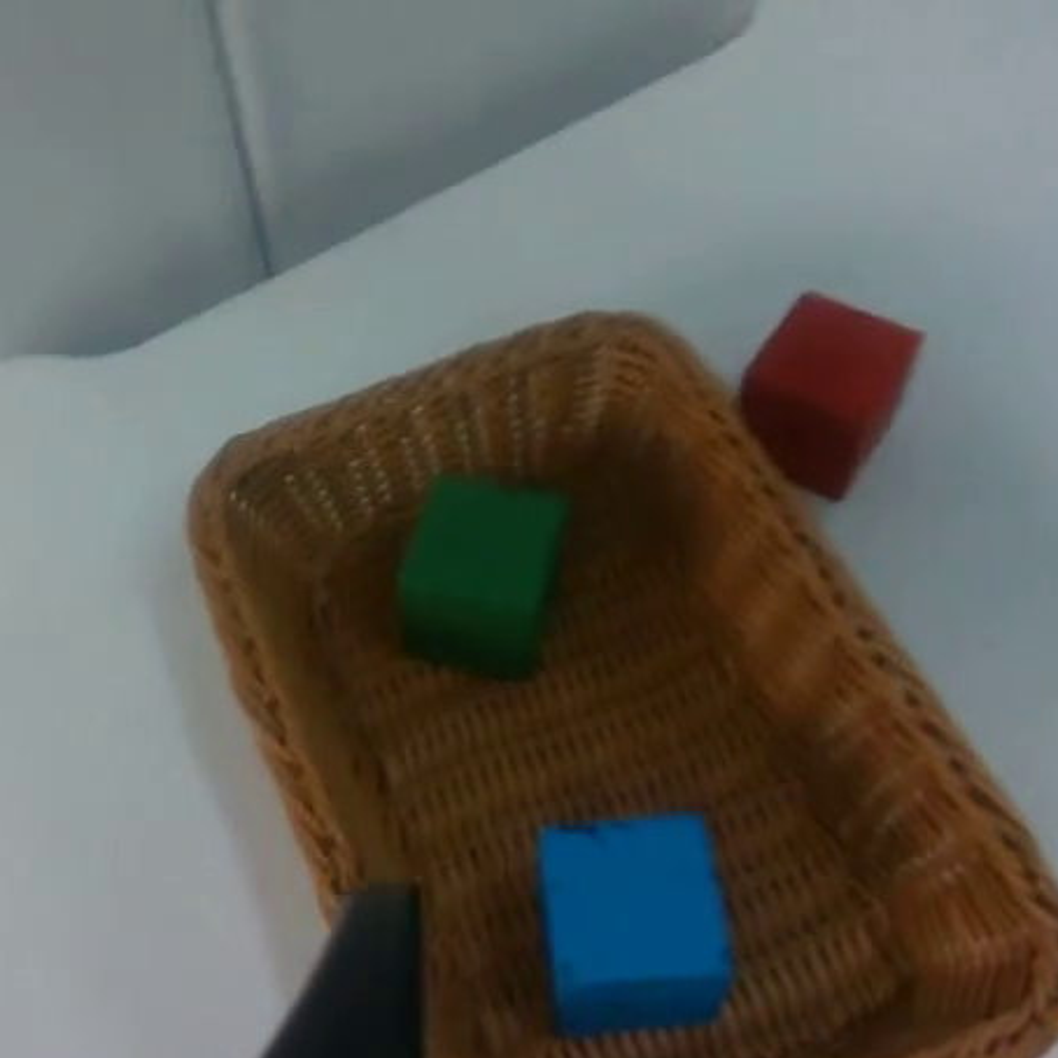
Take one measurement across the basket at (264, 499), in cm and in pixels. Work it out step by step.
Real span ≈ 19.8 cm
Edge pixels: (321, 896), (890, 634)
Apparent span = √((890 − 321)² + (896 − 634)²) = 626 px
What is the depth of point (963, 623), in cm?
52.7
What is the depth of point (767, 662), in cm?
49.8
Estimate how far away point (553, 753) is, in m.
0.50
